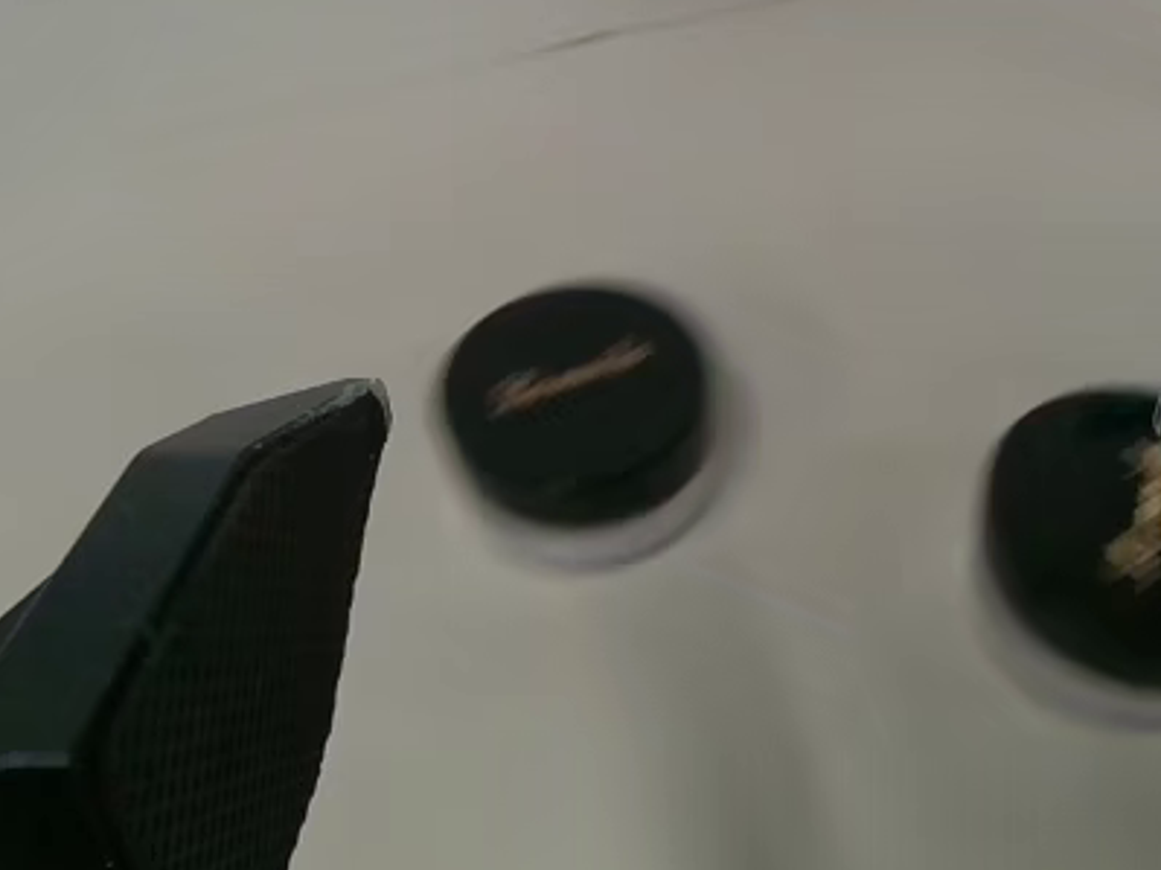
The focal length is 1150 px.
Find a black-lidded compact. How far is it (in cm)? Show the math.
Pixel: (574, 388)
Edges: (573, 286), (581, 565)
Size in pixels = sqrt((581 - 573)^2 + (565 - 286)^2) = 279 px
Actual size ≈ 5.6 cm
Distance from the camera = focal length * actual size / size in pixels = 1150 * 5.6 / 279 = 23.1 cm
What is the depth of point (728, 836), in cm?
17.8
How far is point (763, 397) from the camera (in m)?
0.244
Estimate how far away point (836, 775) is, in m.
0.183
